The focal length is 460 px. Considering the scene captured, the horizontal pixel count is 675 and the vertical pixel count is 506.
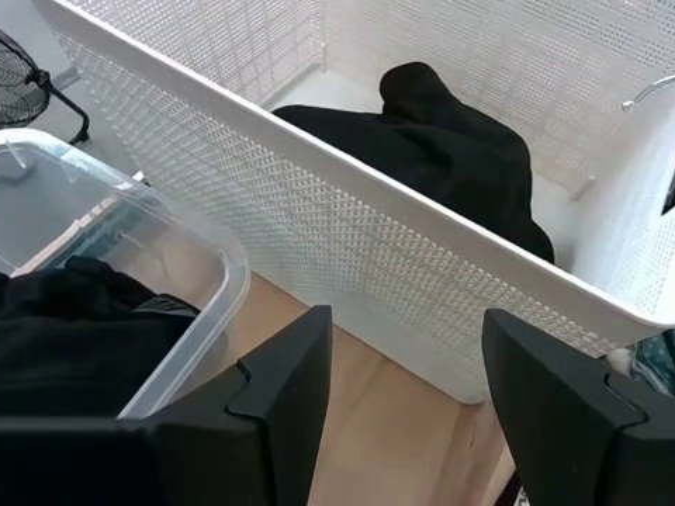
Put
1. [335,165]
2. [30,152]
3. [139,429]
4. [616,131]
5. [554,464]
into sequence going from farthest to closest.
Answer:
[616,131] > [30,152] > [335,165] > [554,464] > [139,429]

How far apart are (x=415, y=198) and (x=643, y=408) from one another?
0.502 feet

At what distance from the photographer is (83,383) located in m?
0.26

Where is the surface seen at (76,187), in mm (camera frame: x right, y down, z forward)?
(-175, -44, 318)

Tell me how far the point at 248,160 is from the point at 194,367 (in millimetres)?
123

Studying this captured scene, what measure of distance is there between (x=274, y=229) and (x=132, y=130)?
132 millimetres

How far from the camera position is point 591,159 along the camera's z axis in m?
0.50

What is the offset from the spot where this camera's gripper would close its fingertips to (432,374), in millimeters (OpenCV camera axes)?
(64, 84, 277)

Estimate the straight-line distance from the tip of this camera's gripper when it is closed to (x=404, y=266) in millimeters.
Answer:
156

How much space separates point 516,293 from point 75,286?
0.28 metres

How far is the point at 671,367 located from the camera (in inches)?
15.26

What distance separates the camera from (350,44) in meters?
0.60

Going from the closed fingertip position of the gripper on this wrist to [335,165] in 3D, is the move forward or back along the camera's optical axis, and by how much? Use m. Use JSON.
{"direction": "forward", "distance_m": 0.115}

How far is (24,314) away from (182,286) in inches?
4.72

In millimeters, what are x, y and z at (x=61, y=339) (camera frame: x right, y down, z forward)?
(-154, 49, 264)

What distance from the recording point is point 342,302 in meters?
0.38

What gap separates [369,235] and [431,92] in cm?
25.1

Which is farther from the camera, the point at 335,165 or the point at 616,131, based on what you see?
the point at 616,131

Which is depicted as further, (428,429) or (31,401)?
(428,429)

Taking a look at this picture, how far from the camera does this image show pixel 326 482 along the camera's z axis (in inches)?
13.99

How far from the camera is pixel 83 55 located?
29.8 cm

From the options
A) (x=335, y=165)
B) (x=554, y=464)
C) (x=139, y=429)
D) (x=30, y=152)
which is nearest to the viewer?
(x=139, y=429)

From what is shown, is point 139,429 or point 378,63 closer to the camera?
point 139,429

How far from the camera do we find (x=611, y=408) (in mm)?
59

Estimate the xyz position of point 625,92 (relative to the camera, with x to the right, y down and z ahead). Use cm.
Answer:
(28.9, -16.2, 43.7)

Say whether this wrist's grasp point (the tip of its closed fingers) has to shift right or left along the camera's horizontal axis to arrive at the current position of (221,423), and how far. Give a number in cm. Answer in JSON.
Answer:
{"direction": "left", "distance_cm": 3.2}

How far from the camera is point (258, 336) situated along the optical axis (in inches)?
16.99
